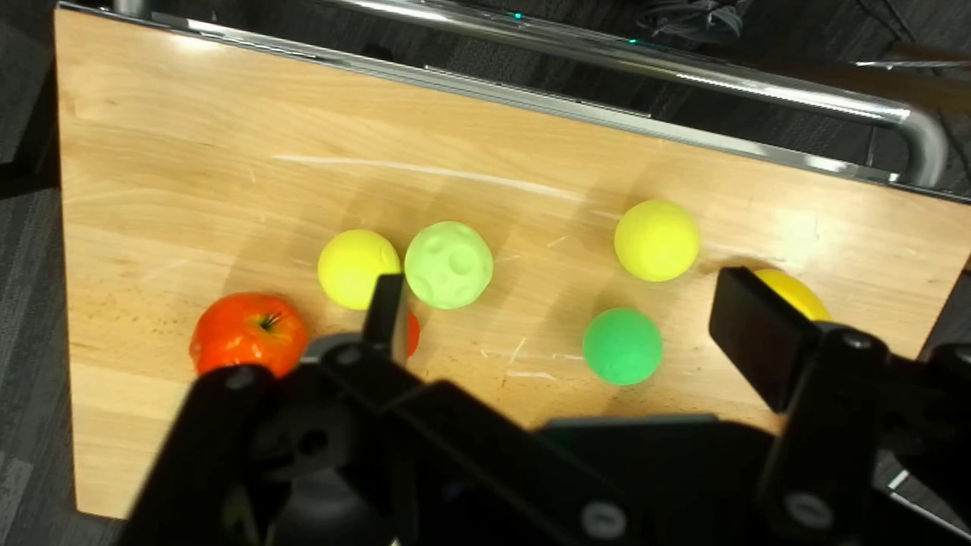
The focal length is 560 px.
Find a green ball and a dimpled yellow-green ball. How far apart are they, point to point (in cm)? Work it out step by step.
Green ball: pixel (623, 346), depth ≈ 41.3 cm
Dimpled yellow-green ball: pixel (449, 265), depth ≈ 39.3 cm
Gap in the image plane ≈ 14.1 cm
Depth gap = 41.3 - 39.3 = 2.0 cm
Distance = √(gap in the image plane² + depth gap²) = √(14.1² + 2.0²) = 14.2 cm
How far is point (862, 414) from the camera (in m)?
0.08
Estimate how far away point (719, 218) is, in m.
0.42
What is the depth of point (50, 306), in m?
1.32
